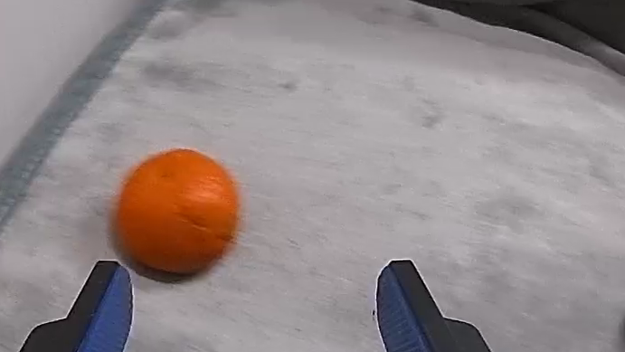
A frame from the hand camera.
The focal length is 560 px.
The width across the lone tangerine @ <179, 210> works out to 1.5 inches.
